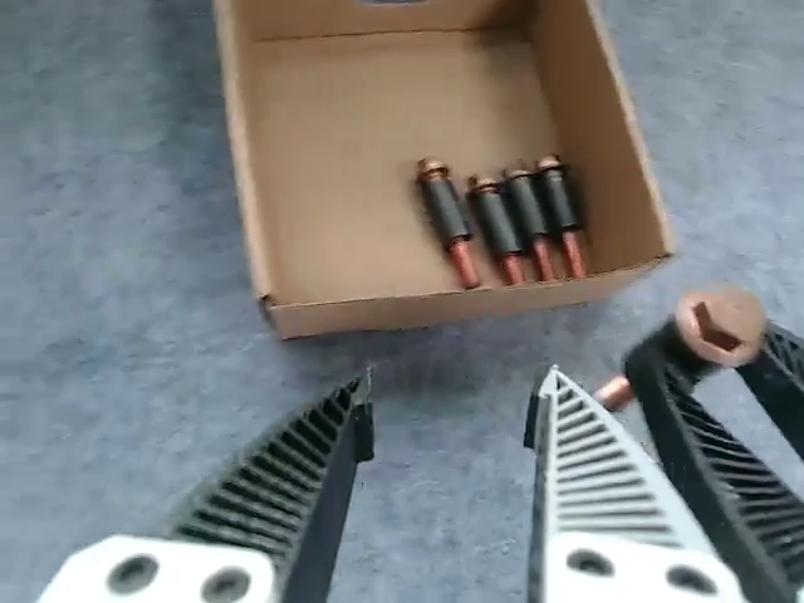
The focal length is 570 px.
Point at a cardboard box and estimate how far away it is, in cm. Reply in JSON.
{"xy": [347, 91], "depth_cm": 32.9}
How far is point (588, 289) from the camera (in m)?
0.272
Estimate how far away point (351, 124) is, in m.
0.322
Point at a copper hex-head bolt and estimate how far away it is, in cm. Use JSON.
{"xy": [721, 325], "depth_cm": 13.5}
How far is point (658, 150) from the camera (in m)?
0.341
